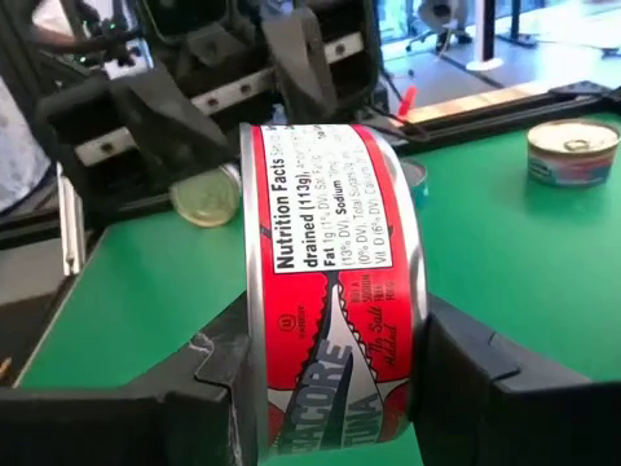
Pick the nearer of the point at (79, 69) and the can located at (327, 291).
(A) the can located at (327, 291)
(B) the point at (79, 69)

A

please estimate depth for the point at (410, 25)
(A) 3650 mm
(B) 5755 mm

A

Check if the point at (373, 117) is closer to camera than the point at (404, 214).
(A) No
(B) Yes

A

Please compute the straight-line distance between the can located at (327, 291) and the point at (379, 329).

13 mm

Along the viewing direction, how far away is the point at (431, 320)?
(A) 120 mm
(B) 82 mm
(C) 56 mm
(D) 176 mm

B

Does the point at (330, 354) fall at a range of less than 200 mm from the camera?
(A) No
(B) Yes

B

